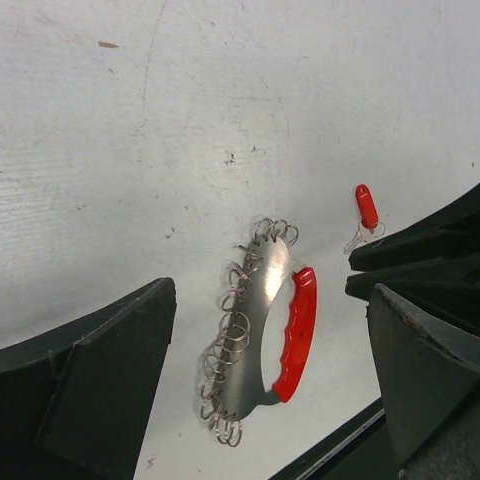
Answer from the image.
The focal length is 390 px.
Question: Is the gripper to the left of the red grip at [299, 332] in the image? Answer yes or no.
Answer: yes

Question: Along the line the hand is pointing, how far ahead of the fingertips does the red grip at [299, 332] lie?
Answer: 0.08 metres along the approach axis.

